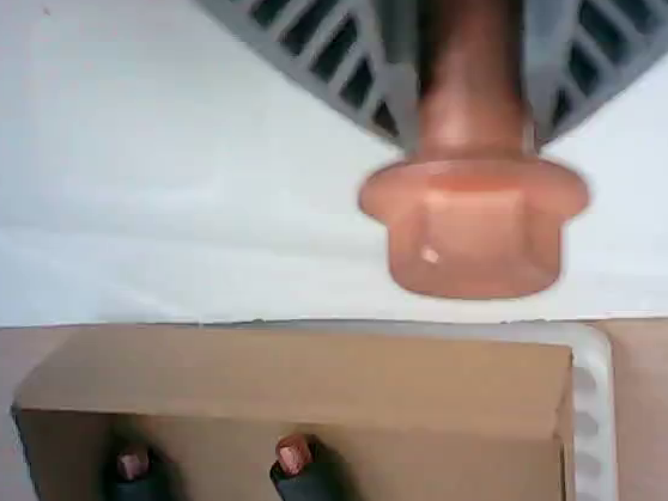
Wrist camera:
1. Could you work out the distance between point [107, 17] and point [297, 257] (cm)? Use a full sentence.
Taking depth into account, point [107, 17] and point [297, 257] are 15.6cm apart.
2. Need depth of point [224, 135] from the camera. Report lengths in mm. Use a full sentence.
From where the picture was taken, point [224, 135] is about 277mm away.
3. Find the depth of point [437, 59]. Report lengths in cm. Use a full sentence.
The camera sees point [437, 59] at a depth of 8.4cm.
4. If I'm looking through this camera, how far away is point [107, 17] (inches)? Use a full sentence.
From where the picture was taken, point [107, 17] is about 10.8in away.
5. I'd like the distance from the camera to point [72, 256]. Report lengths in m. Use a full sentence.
Along the camera's viewing axis, point [72, 256] is 0.281m out.
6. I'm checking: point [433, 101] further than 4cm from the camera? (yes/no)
Yes
